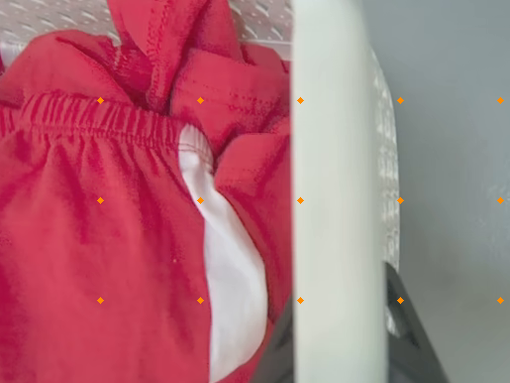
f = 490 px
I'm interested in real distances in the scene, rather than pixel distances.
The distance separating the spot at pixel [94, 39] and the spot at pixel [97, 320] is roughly 4 in.
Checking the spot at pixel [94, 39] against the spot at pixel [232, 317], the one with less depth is the spot at pixel [232, 317].
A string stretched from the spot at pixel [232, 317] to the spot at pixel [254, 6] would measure 4 in.
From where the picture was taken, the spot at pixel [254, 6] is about 7 in away.
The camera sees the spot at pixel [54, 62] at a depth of 8 in.
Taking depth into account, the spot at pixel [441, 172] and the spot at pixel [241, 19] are 4 in apart.
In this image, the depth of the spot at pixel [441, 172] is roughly 7 in.
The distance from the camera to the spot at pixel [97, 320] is 6 in.
